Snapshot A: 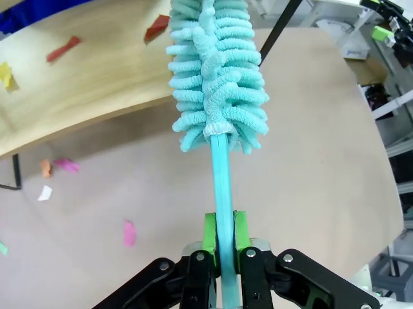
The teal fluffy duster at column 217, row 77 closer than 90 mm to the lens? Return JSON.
{"answer": false}
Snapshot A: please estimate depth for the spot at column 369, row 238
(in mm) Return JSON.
{"answer_mm": 437}
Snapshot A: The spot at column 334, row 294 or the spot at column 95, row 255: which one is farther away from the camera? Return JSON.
{"answer": "spot at column 95, row 255"}
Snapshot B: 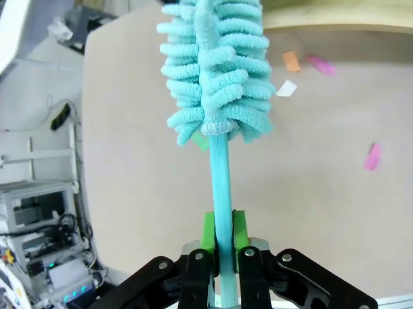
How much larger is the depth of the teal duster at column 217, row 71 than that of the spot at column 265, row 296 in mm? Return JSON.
{"answer_mm": 43}
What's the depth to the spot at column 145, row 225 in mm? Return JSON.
{"answer_mm": 463}
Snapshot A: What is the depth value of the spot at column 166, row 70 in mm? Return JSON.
{"answer_mm": 252}
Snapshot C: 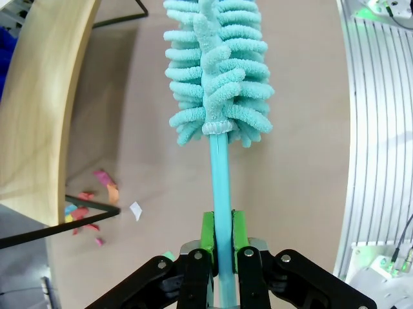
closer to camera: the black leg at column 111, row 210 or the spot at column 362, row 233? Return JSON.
{"answer": "black leg at column 111, row 210"}
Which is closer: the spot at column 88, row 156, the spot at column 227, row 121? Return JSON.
{"answer": "spot at column 227, row 121"}
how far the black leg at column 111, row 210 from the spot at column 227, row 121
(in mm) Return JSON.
{"answer_mm": 337}
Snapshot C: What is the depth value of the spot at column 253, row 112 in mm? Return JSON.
{"answer_mm": 122}
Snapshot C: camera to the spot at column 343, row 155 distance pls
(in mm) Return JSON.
{"answer_mm": 341}
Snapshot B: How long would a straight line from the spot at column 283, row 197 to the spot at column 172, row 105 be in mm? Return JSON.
{"answer_mm": 250}
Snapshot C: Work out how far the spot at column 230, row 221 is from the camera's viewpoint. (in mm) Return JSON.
{"answer_mm": 129}
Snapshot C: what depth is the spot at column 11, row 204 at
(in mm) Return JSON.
{"answer_mm": 276}
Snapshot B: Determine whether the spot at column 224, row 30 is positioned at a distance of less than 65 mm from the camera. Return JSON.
{"answer": false}
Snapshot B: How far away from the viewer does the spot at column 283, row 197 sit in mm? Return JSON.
{"answer_mm": 354}
